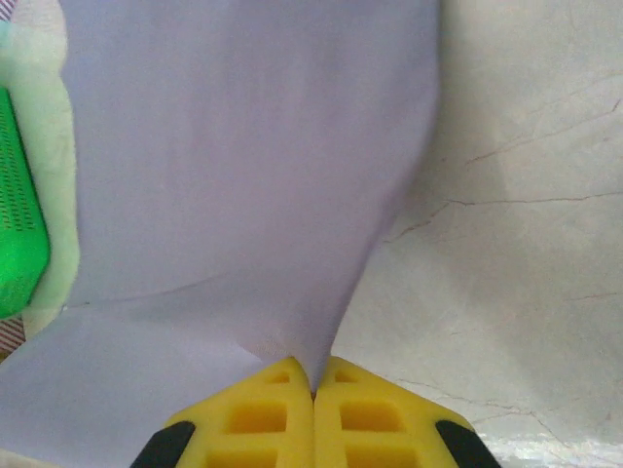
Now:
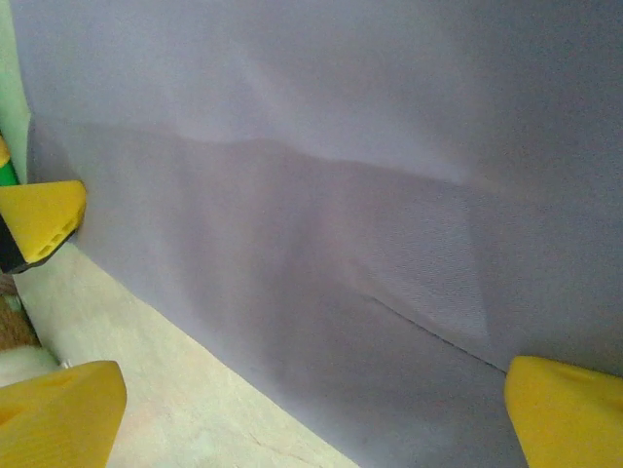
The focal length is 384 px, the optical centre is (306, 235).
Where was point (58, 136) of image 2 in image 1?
[79, 149]
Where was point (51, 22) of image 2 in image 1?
[80, 73]
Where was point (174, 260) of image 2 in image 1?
[153, 171]
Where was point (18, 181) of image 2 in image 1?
[44, 219]
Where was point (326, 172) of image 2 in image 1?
[222, 34]
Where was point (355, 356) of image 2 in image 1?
[252, 129]
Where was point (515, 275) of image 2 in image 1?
[298, 14]
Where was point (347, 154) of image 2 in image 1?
[228, 18]
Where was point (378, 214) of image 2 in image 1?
[245, 35]
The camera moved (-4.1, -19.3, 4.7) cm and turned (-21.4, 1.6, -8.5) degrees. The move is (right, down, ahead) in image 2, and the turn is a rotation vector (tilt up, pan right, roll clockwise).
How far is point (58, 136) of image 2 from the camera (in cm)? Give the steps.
Same point in image 1: (79, 149)
Lens distortion: small
Corrected for the turn = (79, 149) rotated by (21.4, -1.6, 8.5) degrees = (47, -72)
Parallax in y = -72 − 136 = -208 px
Pixels from centre = -72 − 235 = -307 px
Depth = (focal length × move down − pixels from centre × move ahead) / parallax = (384 × (-19.3) − (-307) × 4.7) / (-208) = (-7411.2 − (-1442.9)) / (-208) = -5968.3 / (-208) = 28.7 cm
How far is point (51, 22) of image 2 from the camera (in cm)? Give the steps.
Same point in image 1: (80, 73)
Lens distortion: small
Corrected for the turn = (80, 73) rotated by (21.4, -1.6, 8.5) degrees = (39, -195)
Parallax in y = -195 − 22 = -217 px
Pixels from centre = -195 − 235 = -430 px
Depth = (focal length × move down − pixels from centre × move ahead) / parallax = (384 × (-19.3) − (-430) × 4.7) / (-217) = (-7411.2 − (-2021)) / (-217) = -5390.2 / (-217) = 24.8 cm
